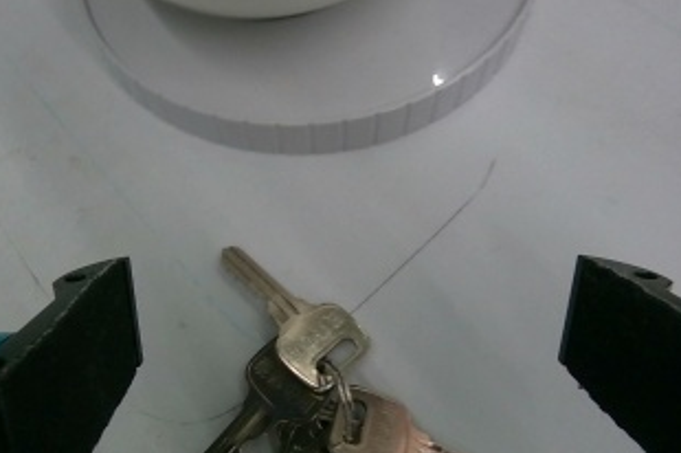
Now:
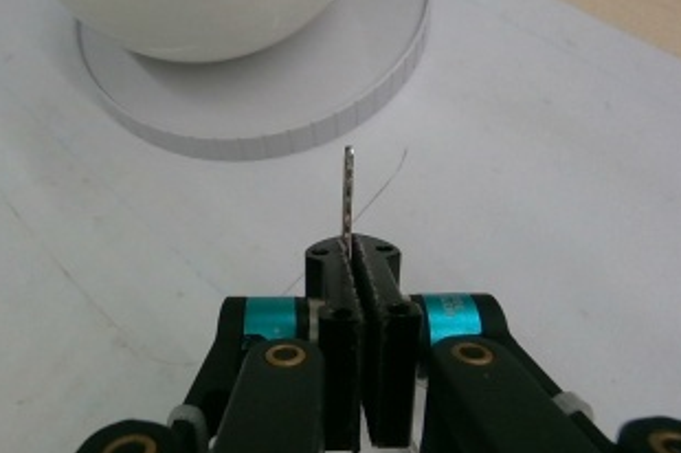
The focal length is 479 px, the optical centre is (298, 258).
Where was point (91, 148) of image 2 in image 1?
[84, 117]
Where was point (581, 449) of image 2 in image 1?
on the gripper
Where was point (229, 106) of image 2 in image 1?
[269, 80]
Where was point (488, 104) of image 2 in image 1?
[604, 111]
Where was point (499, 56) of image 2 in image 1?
[621, 49]
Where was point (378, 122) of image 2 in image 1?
[459, 120]
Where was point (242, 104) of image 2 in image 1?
[286, 79]
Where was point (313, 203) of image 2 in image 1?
[367, 220]
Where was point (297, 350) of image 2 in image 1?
on the gripper
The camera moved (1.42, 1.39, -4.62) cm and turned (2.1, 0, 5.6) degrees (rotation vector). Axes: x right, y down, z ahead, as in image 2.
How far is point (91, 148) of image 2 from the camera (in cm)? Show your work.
Match in image 1: (84, 117)
Lens distortion: small
Without the rotation = (84, 117) rotated by (-2.1, 0, -5.6) degrees = (74, 157)
Parallax in x = 74 - 91 = -17 px
Pixels from centre = 74 - 298 = -224 px
Depth = (focal length × move right - pixels from centre × move ahead) / parallax = (479 × 1.42 - (-224) × (-4.62)) / (-17) = (680.18 - 1034.88) / (-17) = -354.7 / (-17) = 20.9 cm
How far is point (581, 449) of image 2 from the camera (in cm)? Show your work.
Match in image 1: it moves with the camera, so can't triangulate
Depth ≈ 5.3 cm
